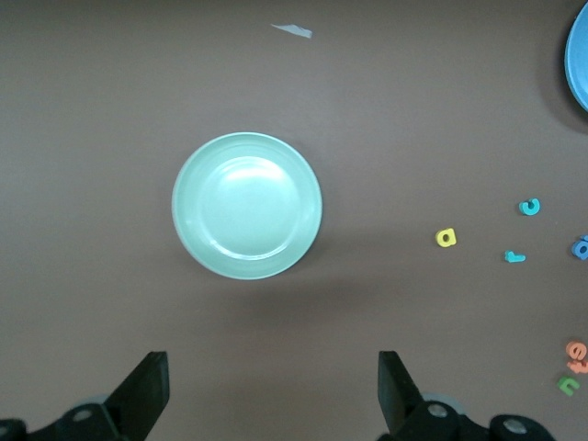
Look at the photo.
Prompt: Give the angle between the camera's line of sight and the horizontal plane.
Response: 84 deg.

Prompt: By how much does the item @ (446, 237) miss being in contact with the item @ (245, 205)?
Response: 168 mm.

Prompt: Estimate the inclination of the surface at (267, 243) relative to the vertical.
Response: 88 deg.

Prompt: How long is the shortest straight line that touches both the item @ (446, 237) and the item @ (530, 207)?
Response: 97 mm.

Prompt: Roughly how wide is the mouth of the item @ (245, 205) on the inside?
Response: 187 mm.

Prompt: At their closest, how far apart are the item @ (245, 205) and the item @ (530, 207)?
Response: 284 mm.

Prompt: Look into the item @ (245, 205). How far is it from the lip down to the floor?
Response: 20 mm.

